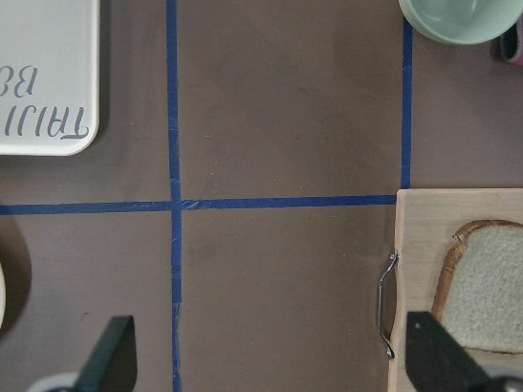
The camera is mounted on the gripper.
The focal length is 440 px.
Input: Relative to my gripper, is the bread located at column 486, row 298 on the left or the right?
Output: right
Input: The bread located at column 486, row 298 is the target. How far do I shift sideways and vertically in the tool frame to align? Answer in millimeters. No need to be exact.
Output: 243mm to the right, 107mm down
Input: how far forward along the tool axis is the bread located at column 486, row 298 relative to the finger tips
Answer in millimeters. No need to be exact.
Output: approx. 278mm
